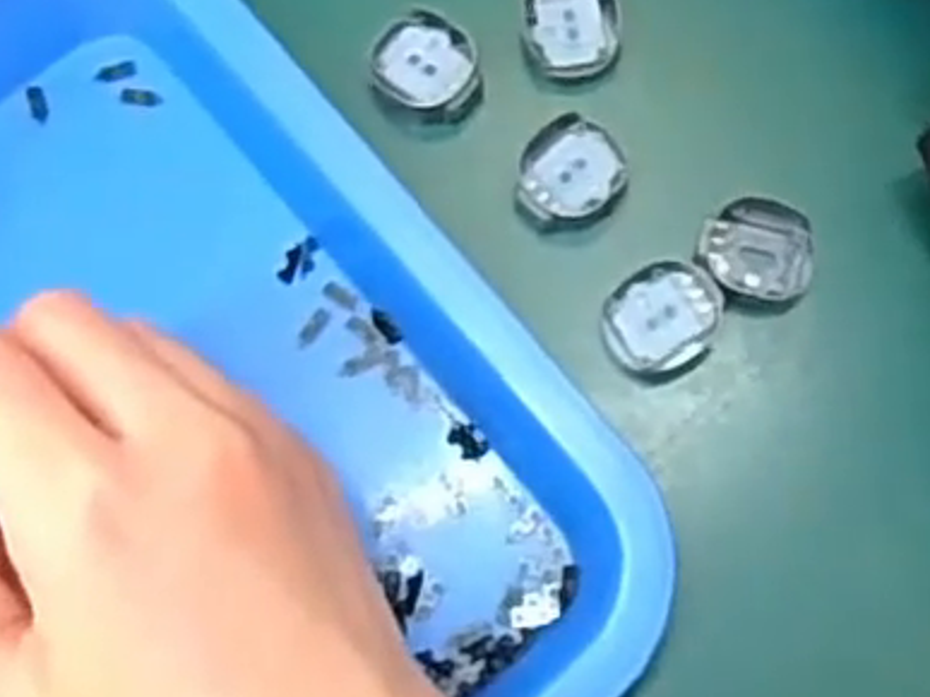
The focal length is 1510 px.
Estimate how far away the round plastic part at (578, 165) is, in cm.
37.3
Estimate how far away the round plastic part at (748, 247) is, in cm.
37.0
